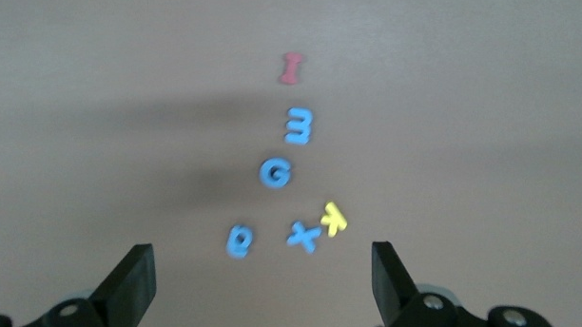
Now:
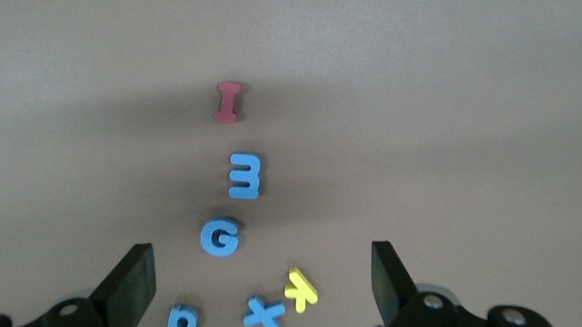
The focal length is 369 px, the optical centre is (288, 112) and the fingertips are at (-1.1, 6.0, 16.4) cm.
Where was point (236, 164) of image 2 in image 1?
[292, 116]
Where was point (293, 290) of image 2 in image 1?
[327, 218]
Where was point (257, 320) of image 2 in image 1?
[298, 240]
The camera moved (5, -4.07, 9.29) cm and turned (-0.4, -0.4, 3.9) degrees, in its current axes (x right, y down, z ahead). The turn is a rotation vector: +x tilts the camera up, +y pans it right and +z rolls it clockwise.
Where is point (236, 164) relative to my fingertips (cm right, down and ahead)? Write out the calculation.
Match in image 1: (292, 116)
Lens distortion: small
Corrected for the turn = (292, 116) rotated by (0.4, 0.4, -3.9) degrees = (295, 113)
Shift in x = 295 - 236 = 59 px
Pixels from centre = 295 - 288 = 7 px
Depth = (focal length · move right - pixels from centre · move ahead) / shift = (369 · 5 - 7 · 9.29) / 59 = (1845 - 65.03) / 59 = 1779.97 / 59 = 30.2 cm
Right of the camera = (x - centre x) · depth / focal length = (236 - 288) · 30.2 / 369 = -4.3 cm
Down from the camera = (y - centre y) · depth / focal length = (164 - 112) · 30.2 / 369 = 4.3 cm
Offset = (right, down, depth) - fingertips = (-4.3, 4.3, 30.2) - (-1.1, 6.0, 16.4) = (-3.2, -1.7, 13.8) cm
Between the fingers? no
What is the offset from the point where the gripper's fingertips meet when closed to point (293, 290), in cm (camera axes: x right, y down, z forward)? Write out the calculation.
Match in image 1: (327, 218)
Lens distortion: small
Corrected for the turn = (327, 218) rotated by (0.4, 0.4, -3.9) degrees = (337, 212)
Shift in y = 212 - 290 = -78 px
Pixels from centre = 212 - 112 = 100 px
Depth = (focal length · move down - pixels from centre · move ahead) / shift = (369 · (-4.07) - 100 · 9.29) / (-78) = (-1501.83 - 929) / (-78) = -2430.83 / (-78) = 31.2 cm
Right of the camera = (x - centre x) · depth / focal length = (293 - 288) · 31.2 / 369 = 0.4 cm
Down from the camera = (y - centre y) · depth / focal length = (290 - 112) · 31.2 / 369 = 15.1 cm
Offset = (right, down, depth) - fingertips = (0.4, 15.1, 31.2) - (-1.1, 6.0, 16.4) = (1.5, 9.1, 14.8) cm
Between the fingers? no
